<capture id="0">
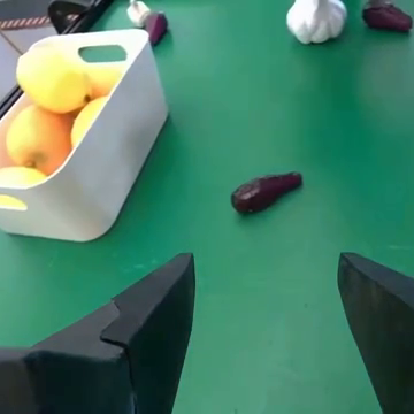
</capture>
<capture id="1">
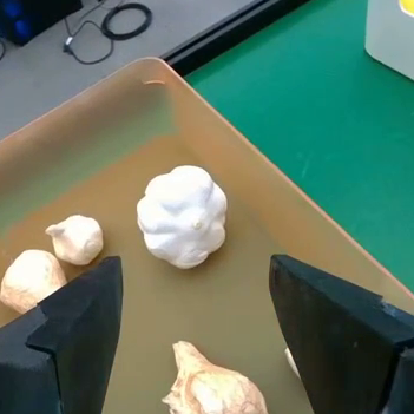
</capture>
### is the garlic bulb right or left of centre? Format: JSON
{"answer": "left"}

